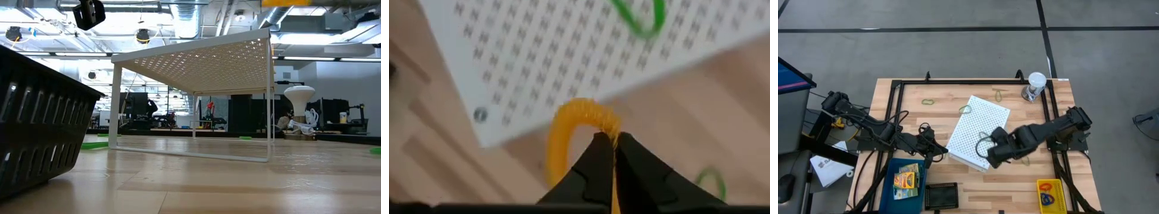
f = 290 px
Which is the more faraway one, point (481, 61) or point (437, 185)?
Point (437, 185).

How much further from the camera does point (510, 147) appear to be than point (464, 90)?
14.8 cm.

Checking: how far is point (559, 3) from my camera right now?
18.4 cm.

